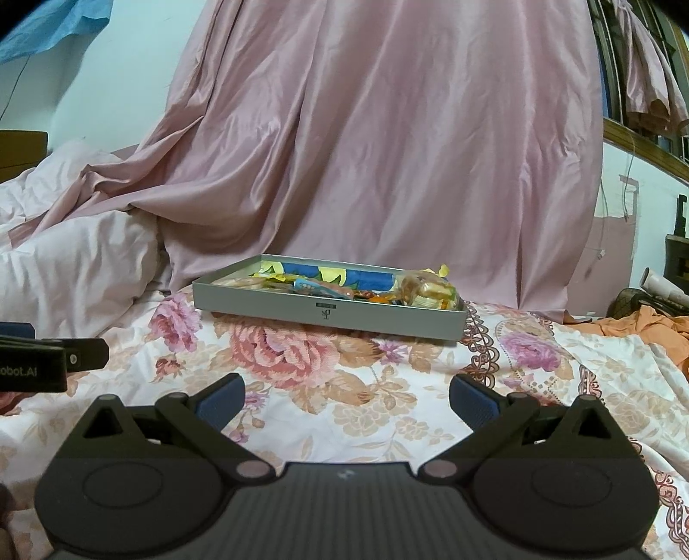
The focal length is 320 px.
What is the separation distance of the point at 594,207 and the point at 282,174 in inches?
28.59

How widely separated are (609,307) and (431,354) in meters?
0.805

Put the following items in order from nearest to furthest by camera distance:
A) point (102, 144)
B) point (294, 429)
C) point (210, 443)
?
point (210, 443) < point (294, 429) < point (102, 144)

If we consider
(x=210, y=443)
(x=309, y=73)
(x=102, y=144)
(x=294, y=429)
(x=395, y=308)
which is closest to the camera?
(x=210, y=443)

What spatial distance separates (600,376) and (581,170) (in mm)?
483

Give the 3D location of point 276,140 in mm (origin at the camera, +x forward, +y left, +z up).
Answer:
(564, 141, 313)

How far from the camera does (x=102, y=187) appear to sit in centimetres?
46.8

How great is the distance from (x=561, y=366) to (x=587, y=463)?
14.67 inches

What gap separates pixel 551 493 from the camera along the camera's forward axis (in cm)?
4.1

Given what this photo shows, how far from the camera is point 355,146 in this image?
667 mm

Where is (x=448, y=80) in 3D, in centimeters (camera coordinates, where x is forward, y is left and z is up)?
(53.8, -21.5, 46.6)

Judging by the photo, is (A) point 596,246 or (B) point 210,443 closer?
(B) point 210,443

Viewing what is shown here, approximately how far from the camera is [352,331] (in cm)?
39.1

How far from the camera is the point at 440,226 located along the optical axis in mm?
664

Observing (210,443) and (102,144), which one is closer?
(210,443)

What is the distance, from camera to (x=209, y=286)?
0.377 meters

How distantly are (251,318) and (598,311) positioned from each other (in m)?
0.959

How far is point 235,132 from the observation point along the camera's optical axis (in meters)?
0.576

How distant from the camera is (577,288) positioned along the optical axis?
28.85 inches

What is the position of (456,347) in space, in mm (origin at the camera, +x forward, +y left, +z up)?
(376, -134, -60)

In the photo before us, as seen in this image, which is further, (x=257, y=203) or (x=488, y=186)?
(x=488, y=186)

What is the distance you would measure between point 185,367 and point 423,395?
303 mm

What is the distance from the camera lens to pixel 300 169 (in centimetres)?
57.7
